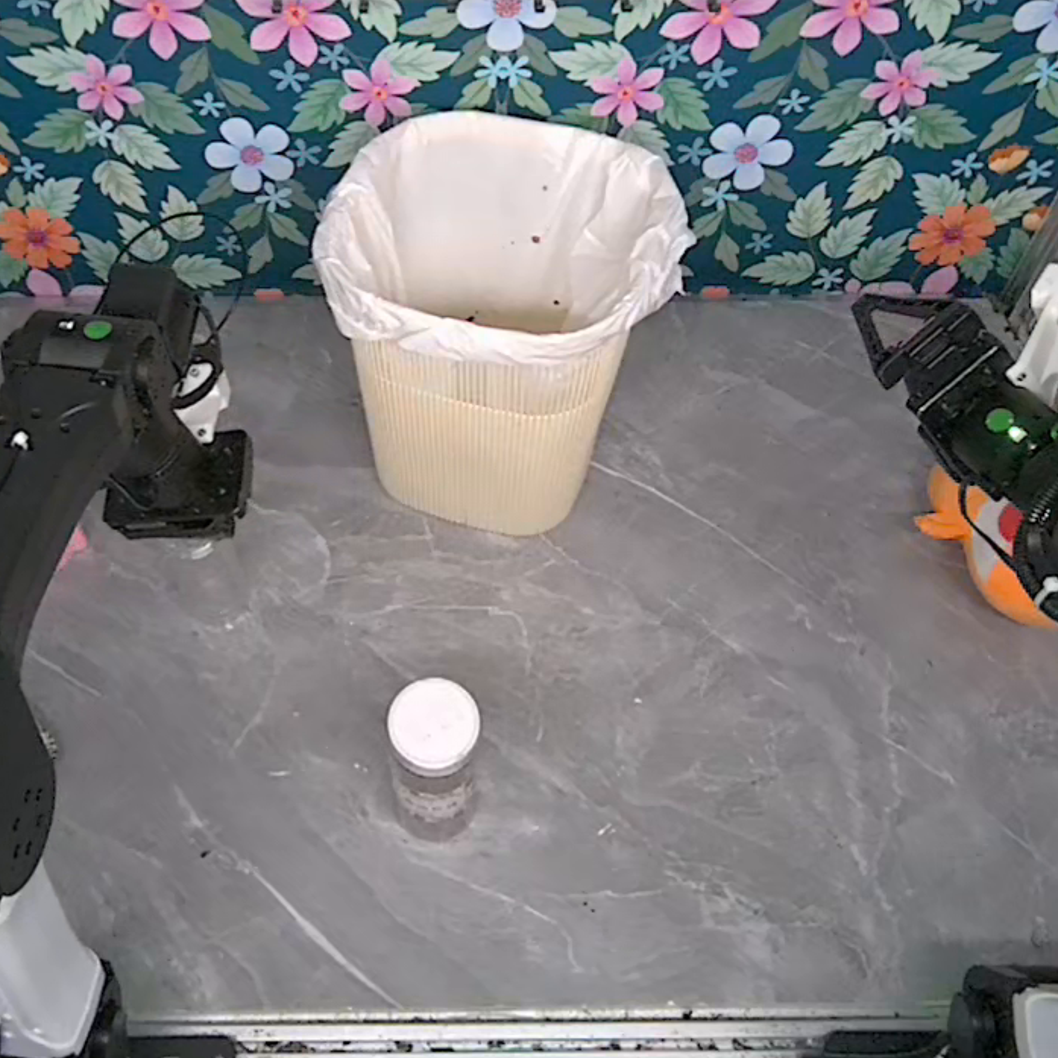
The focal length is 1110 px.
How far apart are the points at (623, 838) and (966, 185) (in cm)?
74.6
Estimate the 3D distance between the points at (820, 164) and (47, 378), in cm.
83.1
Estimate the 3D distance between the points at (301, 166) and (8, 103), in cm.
28.3
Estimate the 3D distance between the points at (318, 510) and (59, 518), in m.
0.505
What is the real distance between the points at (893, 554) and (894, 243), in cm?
37.1
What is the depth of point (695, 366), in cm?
117.5
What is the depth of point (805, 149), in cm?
112.2
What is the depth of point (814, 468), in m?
1.096
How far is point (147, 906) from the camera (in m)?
0.835
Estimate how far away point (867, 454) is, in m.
1.098
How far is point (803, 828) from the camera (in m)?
0.872
